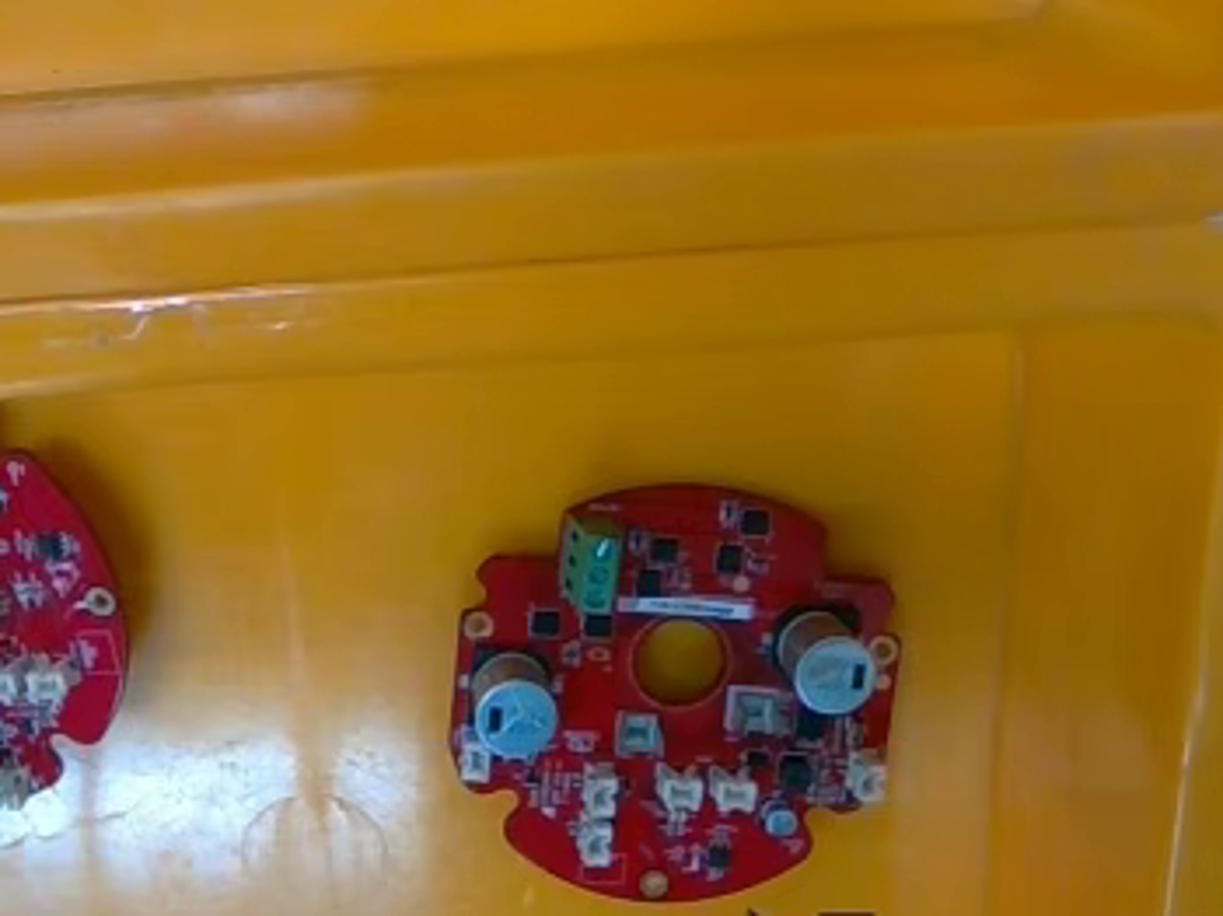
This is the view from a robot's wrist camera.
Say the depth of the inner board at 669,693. 28.6 centimeters
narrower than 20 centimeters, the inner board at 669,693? yep
